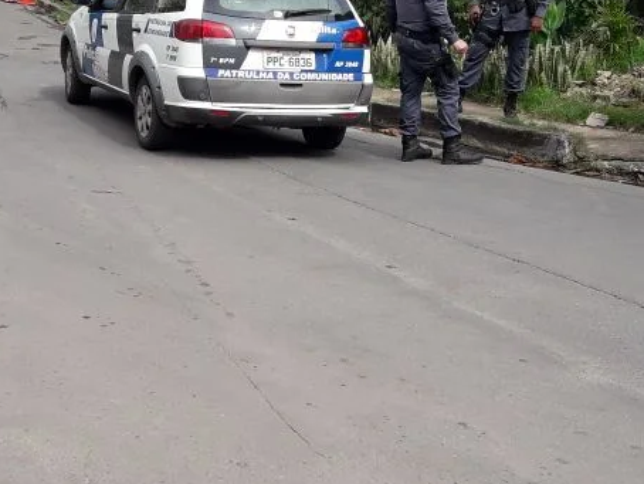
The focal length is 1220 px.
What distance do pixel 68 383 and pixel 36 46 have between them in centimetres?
1415

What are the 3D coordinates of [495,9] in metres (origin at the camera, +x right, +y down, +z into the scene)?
(1.53, -2.06, 10.79)

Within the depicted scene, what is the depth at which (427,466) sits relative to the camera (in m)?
4.05

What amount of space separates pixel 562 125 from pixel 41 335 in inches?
271

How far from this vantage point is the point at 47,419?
433 centimetres

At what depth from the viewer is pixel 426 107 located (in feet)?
40.6

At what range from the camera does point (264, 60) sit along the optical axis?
9456mm

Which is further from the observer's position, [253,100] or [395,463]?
[253,100]

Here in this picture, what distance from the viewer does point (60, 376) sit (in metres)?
4.74

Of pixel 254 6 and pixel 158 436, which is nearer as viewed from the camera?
pixel 158 436

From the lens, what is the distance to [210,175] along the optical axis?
29.6 feet

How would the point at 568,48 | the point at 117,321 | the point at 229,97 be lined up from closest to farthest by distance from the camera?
1. the point at 117,321
2. the point at 229,97
3. the point at 568,48

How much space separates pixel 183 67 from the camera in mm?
9399

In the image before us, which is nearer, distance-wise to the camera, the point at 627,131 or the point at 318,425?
the point at 318,425

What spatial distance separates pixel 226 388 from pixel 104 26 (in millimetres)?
7070

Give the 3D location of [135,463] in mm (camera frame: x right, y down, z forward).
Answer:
(-612, 725, 3993)

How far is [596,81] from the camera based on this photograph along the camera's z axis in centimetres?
1238

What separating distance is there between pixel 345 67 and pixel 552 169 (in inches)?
73.8

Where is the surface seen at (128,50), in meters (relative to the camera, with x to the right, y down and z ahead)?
(-1.66, -1.64, 10.38)

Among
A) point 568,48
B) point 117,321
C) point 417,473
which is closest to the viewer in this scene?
point 417,473

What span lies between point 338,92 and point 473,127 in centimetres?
189

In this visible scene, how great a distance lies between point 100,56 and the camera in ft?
36.9

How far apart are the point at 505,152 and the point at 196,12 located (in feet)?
9.90
